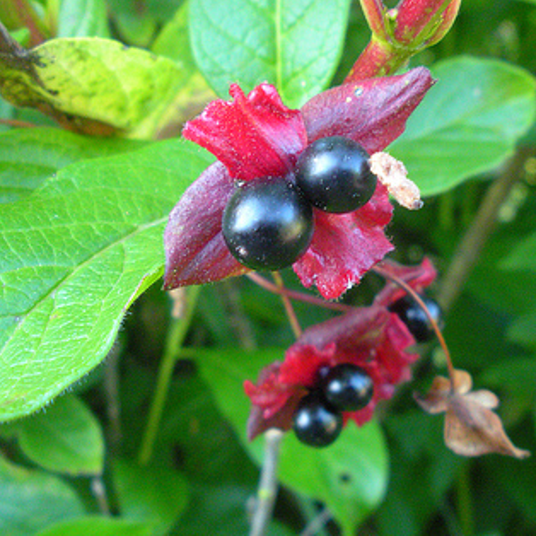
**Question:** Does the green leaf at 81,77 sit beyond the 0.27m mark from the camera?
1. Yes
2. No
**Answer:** 2

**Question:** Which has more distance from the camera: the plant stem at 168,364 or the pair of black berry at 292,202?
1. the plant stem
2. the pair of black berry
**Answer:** 1

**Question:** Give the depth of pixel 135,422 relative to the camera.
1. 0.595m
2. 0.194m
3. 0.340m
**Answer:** 2

